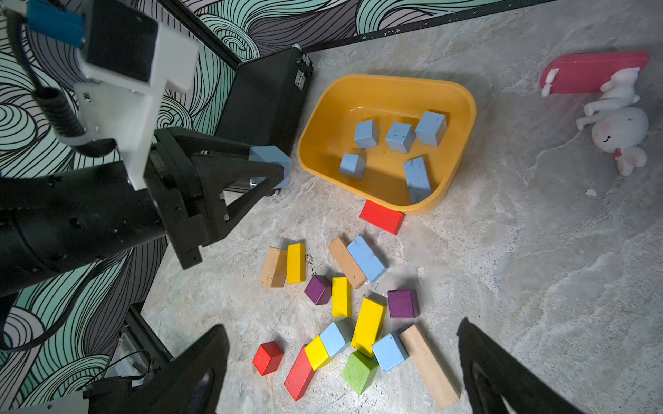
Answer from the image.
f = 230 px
In the image, to move the brick near <300, 375> to the red block near <387, 219>, is the direction down or up? Answer: up
Is the green cube near <360, 370> over 0.075 m wide? (yes/no) Answer: no
Which vertical direction in the frame gets the yellow cube near <371, 312> over to the brick near <300, 375>? Answer: down
